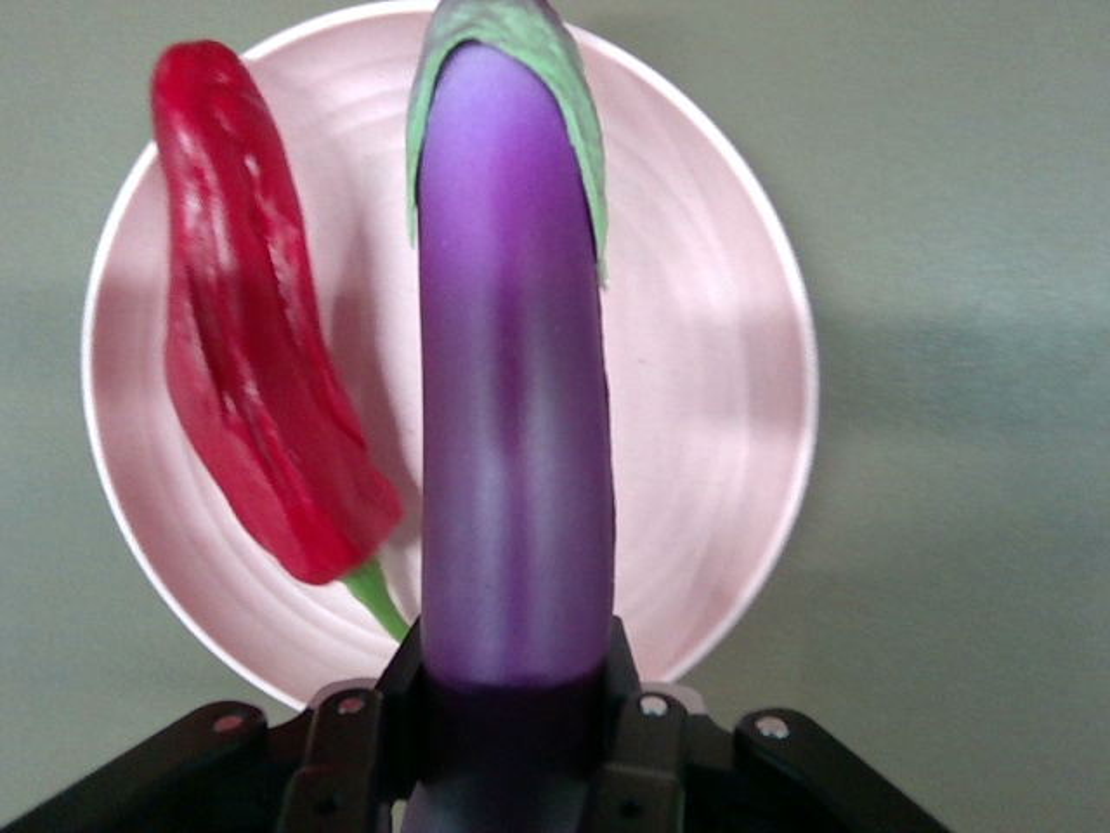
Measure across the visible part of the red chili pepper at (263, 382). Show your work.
Actual span ≈ 12.1 cm
Edges: (158, 62), (328, 579)
Span in pixels = sqrt((328 - 158)^2 + (579 - 62)^2) = 544 px
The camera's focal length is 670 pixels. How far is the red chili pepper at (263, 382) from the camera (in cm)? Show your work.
Depth = focal length * actual span / span in pixels = 670 * 12.1 / 544 = 14.9 cm
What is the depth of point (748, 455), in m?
0.18
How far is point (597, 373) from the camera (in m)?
0.12
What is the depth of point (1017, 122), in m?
0.18
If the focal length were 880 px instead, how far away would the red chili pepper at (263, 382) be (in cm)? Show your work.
Depth = focal length * actual span / span in pixels = 880 * 12.1 / 544 = 19.6 cm
